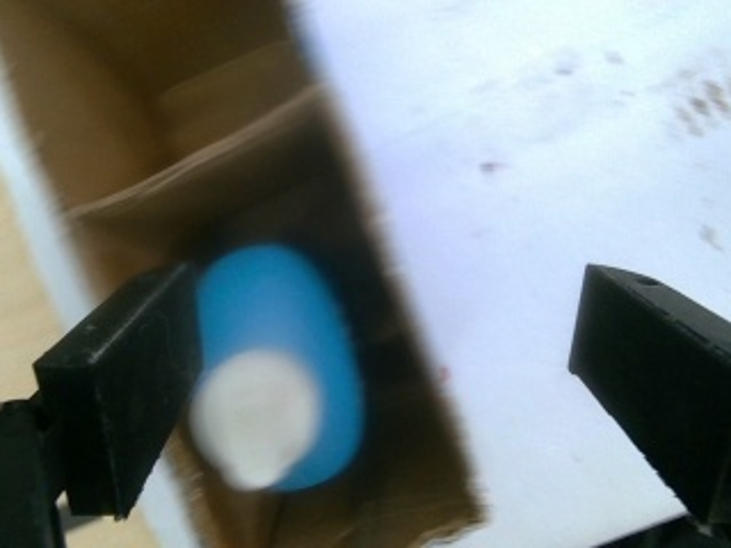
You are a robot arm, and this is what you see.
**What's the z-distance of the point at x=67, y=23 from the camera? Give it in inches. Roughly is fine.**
9 in

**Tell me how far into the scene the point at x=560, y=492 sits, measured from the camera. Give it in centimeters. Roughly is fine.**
33 cm

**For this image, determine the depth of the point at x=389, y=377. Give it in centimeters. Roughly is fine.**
32 cm

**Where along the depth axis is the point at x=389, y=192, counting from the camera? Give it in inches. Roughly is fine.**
13 in

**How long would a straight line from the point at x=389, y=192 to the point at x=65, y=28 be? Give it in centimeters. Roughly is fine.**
19 cm

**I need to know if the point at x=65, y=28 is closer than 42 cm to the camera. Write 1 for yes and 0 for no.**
1

